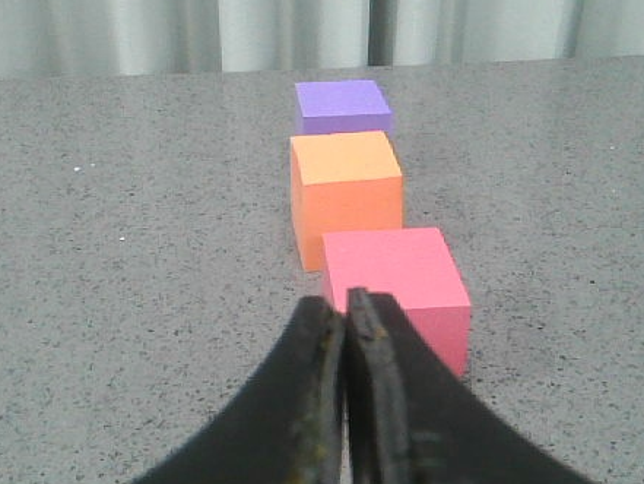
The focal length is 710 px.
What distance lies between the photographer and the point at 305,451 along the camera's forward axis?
75 mm

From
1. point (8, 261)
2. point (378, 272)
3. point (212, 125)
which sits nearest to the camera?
point (378, 272)

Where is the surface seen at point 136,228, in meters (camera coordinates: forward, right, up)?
(0.470, -0.120, 0.009)

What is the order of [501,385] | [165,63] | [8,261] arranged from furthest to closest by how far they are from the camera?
[165,63], [8,261], [501,385]

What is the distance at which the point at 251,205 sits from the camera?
494mm

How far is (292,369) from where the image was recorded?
95 mm

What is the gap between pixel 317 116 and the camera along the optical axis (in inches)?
18.70

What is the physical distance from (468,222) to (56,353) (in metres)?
0.262

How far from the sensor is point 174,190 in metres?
0.509

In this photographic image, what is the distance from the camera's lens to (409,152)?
559 mm

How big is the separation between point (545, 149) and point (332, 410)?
0.511 m

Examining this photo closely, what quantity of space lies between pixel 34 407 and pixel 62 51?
0.459 m

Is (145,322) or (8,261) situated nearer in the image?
(145,322)

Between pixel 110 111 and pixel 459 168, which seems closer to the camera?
pixel 459 168

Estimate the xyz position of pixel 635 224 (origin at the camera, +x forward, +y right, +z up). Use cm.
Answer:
(47.7, 21.0, 1.2)

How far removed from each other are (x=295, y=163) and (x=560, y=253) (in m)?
0.175

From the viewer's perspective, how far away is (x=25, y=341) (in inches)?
15.18

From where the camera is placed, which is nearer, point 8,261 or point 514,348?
point 514,348

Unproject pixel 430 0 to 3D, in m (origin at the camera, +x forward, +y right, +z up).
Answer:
(0.689, 0.107, 0.238)

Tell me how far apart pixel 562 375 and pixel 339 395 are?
0.950 ft

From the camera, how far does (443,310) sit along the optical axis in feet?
1.032

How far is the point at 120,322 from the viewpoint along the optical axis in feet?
1.302

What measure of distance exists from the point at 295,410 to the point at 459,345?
25.4 cm
